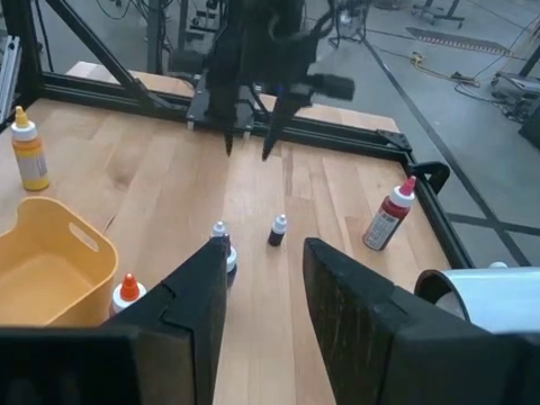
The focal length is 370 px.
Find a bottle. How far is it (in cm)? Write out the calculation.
Pixel: (27, 142)
Endpoints: (17, 107), (39, 189)
Span in pixels = √((39 - 17)² + (189 - 107)²) = 85 px
Real span ≈ 11.2 cm
Distance = focal length × real span / span in pixels = 370 × 11.2 / 85 = 48.8 cm
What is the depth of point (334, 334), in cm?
8.1
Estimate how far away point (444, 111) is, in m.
3.21
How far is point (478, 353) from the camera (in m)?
0.04
